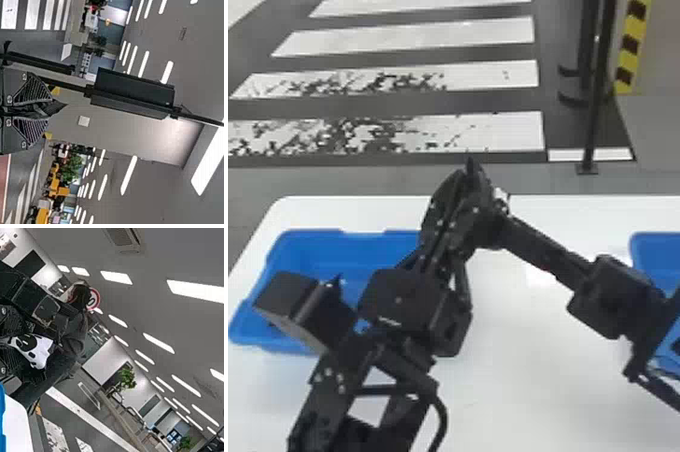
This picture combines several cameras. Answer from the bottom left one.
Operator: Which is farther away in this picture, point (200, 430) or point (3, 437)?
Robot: Point (200, 430).
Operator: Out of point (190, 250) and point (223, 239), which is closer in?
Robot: Point (223, 239).
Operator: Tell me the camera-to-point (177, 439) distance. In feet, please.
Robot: 22.8 feet.
